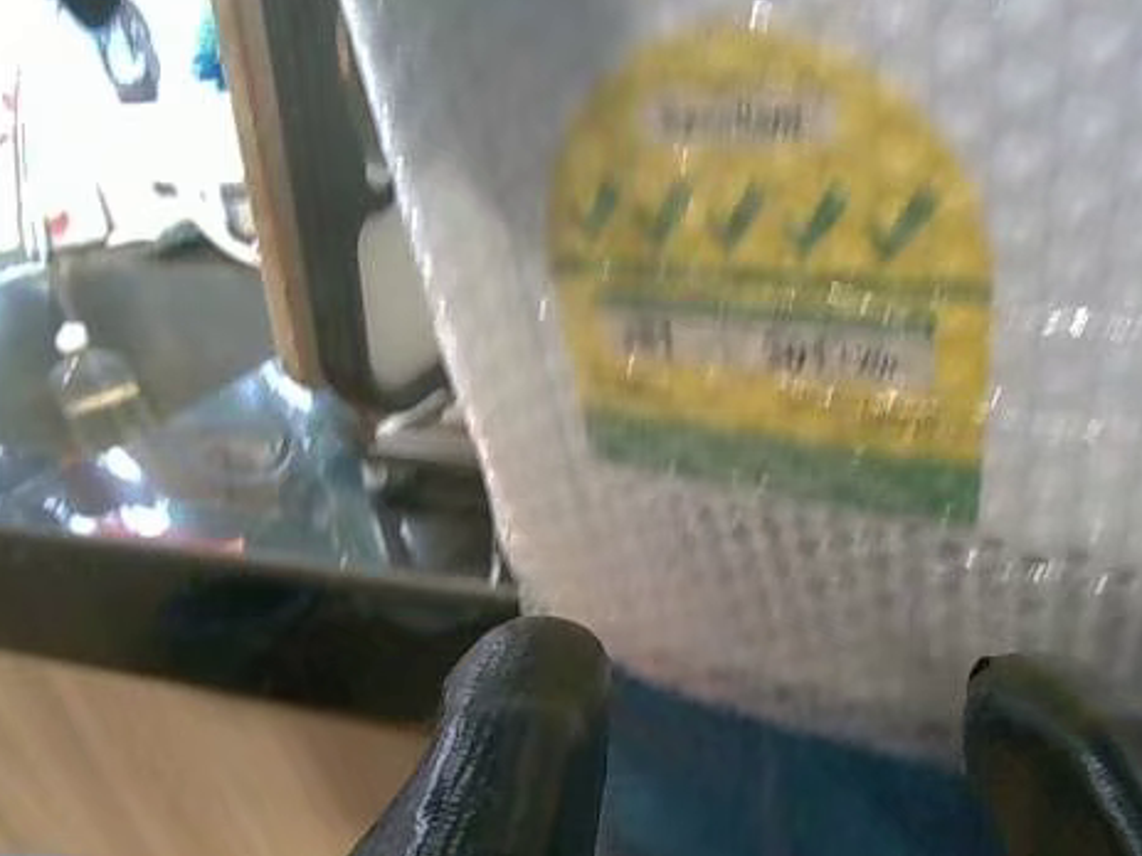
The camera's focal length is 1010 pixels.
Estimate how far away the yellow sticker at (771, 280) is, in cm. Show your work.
Real span: about 7.5 cm
Endpoints: (753, 475), (796, 33)
Span in pixels = sqrt((796 - 753)^2 + (475 - 33)^2) = 444 px
Distance = focal length * real span / span in pixels = 1010 * 7.5 / 444 = 17.1 cm
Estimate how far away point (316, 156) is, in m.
0.32
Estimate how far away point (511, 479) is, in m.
0.23
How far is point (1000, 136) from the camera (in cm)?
13.5
